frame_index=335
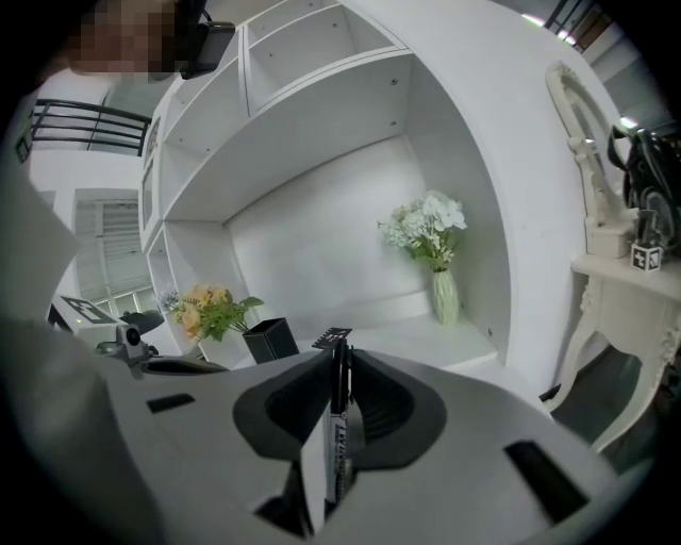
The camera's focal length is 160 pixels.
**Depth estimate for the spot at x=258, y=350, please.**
In camera coordinates, the spot at x=258, y=350 has a depth of 358 millimeters.

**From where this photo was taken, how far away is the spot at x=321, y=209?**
The spot at x=321, y=209 lies at roughly 450 millimeters from the camera.

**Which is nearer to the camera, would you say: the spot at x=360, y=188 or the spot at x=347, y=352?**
Weighing the spot at x=360, y=188 against the spot at x=347, y=352 for camera distance, the nearer is the spot at x=347, y=352.

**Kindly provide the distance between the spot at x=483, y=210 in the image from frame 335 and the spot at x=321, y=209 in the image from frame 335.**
The spot at x=483, y=210 in the image from frame 335 and the spot at x=321, y=209 in the image from frame 335 sit about 391 millimeters from each other.

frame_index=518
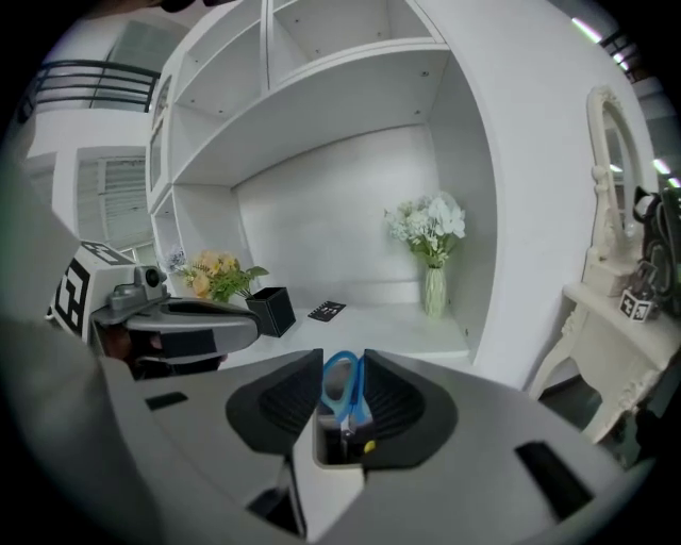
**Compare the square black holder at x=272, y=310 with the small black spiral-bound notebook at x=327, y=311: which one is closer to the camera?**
Comparing the square black holder at x=272, y=310 with the small black spiral-bound notebook at x=327, y=311, the nearer to the camera is the square black holder.

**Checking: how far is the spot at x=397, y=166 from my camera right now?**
From the viewpoint of this photo, the spot at x=397, y=166 is 370 millimeters away.

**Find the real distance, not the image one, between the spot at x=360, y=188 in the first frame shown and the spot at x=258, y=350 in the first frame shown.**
The estimated distance from the spot at x=258, y=350 in the first frame shown to the spot at x=360, y=188 in the first frame shown is 507 millimeters.

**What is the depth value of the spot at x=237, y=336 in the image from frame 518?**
As far as I can tell, the spot at x=237, y=336 in the image from frame 518 is 107 millimeters from the camera.

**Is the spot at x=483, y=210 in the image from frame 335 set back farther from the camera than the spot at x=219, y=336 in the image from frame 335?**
no

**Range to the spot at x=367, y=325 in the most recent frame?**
In camera coordinates, the spot at x=367, y=325 in the most recent frame has a depth of 394 millimeters.

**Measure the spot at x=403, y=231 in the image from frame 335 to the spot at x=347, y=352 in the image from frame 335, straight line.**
The direct distance between the spot at x=403, y=231 in the image from frame 335 and the spot at x=347, y=352 in the image from frame 335 works out to 218 millimeters.

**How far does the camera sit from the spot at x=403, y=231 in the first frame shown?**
Relative to the camera, the spot at x=403, y=231 in the first frame shown sits at a depth of 256 millimeters.

